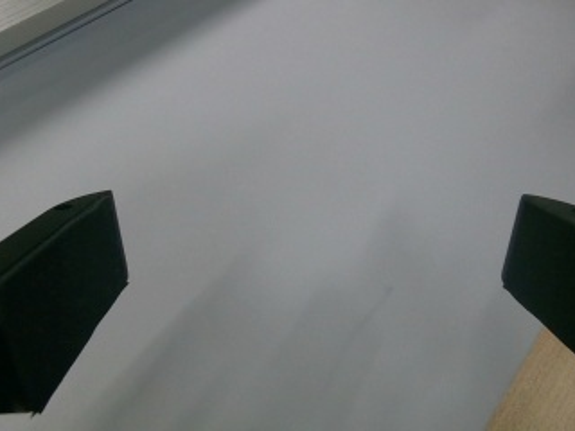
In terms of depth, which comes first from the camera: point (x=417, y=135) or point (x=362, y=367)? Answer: point (x=362, y=367)
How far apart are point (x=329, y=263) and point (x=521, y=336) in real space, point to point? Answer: about 67 mm
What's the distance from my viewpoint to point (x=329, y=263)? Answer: about 137 mm
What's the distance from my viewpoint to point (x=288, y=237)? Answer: about 141 mm
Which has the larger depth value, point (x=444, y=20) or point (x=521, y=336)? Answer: point (x=444, y=20)
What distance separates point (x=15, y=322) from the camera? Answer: about 59 mm
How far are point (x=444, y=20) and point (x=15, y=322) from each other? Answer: about 232 mm
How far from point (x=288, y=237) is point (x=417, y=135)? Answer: about 75 mm
